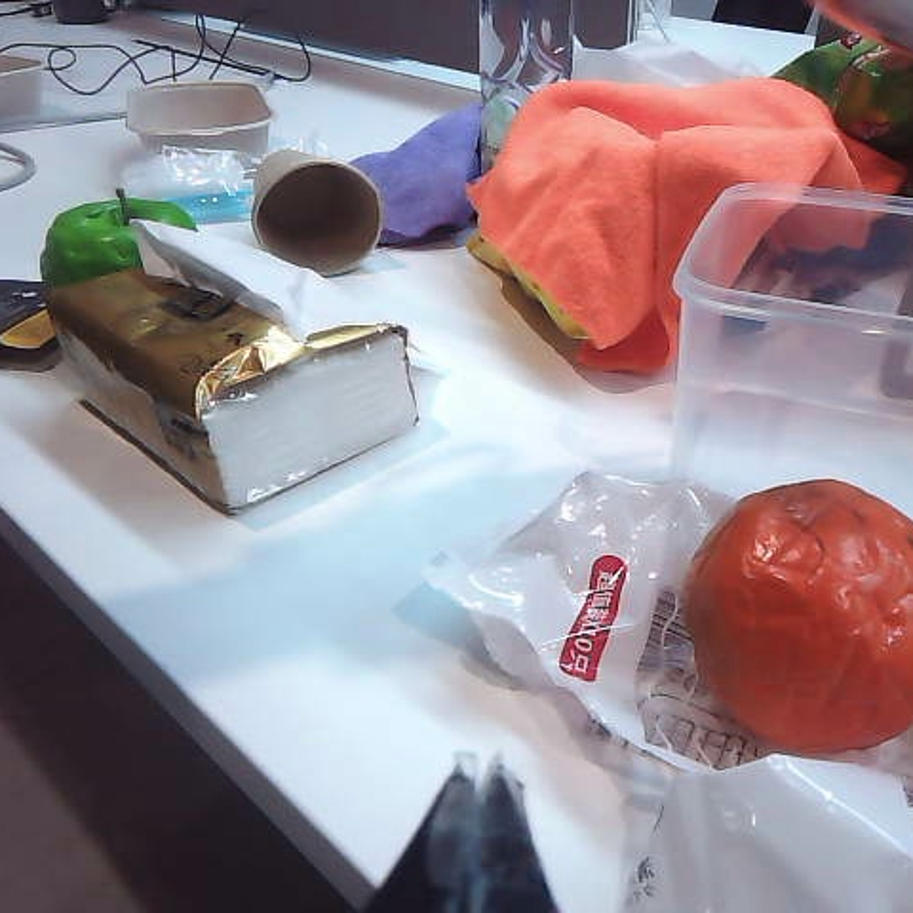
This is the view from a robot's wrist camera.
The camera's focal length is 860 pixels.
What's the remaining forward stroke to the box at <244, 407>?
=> around 23.0 centimeters
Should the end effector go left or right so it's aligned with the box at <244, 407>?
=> left
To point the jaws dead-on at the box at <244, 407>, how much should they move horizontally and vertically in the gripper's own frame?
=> 10.9 centimeters to the left, then 3.6 centimeters down
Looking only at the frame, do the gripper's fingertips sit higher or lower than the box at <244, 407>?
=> lower
